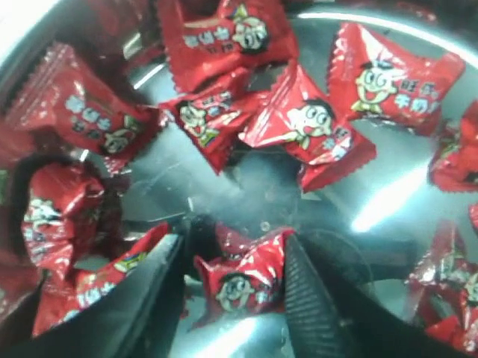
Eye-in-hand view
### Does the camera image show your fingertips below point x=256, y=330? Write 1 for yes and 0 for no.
0

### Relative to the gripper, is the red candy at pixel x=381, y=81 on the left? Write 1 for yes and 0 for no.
0

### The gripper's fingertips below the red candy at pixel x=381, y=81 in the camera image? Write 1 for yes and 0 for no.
1

